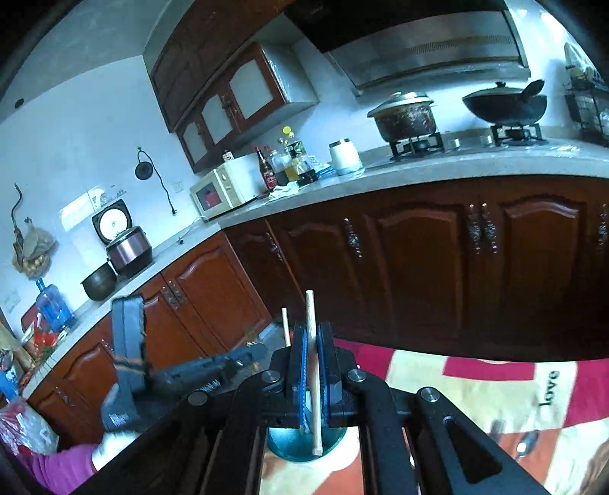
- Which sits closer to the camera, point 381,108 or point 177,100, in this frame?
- point 381,108
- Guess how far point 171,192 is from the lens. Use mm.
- 1453 millimetres
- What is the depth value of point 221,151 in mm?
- 1327 millimetres
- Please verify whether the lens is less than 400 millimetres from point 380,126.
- no
